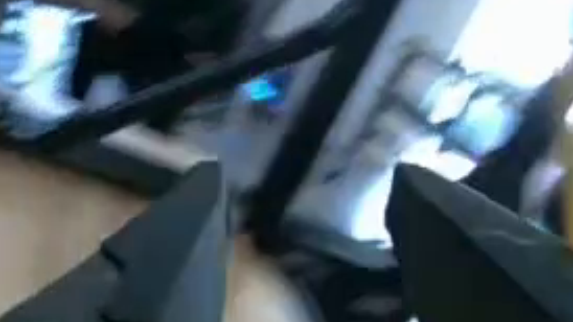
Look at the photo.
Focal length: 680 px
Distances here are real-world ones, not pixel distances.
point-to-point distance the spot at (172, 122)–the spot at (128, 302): 0.585 meters
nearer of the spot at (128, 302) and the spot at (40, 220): the spot at (128, 302)
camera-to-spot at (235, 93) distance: 0.642 meters
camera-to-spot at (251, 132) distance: 0.695 meters
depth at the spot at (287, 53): 0.634 meters
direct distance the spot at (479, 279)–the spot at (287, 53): 0.568 meters
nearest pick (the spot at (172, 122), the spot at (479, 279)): the spot at (479, 279)
